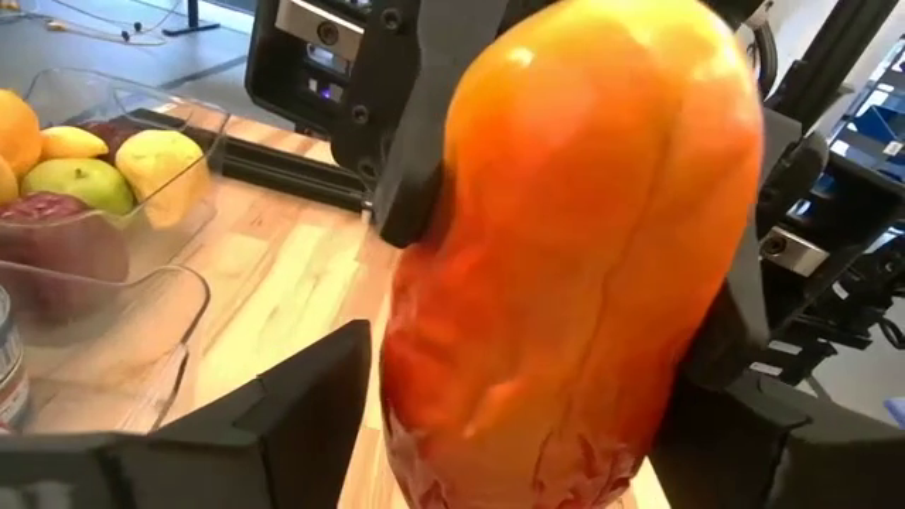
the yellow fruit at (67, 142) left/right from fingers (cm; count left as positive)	33.5
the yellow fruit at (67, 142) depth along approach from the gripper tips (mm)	290
